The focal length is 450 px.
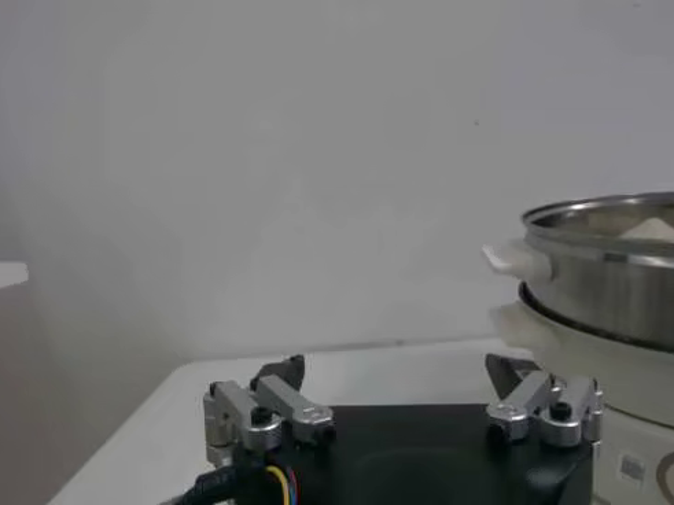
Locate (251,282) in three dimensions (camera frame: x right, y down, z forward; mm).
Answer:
(-128, 45, 699)

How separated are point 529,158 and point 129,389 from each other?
72.0 cm

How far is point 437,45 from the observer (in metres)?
0.601

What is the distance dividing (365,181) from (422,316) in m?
0.224

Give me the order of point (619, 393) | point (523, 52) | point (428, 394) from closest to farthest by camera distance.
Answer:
point (619, 393) < point (428, 394) < point (523, 52)

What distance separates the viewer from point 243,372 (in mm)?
666

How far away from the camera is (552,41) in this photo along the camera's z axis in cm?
58.9

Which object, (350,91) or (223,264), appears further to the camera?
(223,264)

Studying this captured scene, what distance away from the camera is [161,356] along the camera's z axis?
73.9cm

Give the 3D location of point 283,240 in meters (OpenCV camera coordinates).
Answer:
(-0.078, -0.017, 0.681)

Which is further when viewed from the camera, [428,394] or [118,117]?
[118,117]

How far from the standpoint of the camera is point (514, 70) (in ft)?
1.971

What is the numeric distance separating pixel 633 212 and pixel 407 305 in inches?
13.25

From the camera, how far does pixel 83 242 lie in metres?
0.701

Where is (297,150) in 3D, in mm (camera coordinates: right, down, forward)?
(-55, -145, 648)

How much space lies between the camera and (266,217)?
2.211 feet

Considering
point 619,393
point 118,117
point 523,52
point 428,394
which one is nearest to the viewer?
point 619,393

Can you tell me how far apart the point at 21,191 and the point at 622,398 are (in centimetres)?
78.7

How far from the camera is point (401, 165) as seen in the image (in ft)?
2.105

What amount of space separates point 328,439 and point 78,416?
2.547ft

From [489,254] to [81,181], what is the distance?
0.591 metres

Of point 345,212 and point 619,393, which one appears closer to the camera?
point 619,393

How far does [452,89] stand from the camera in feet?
2.011
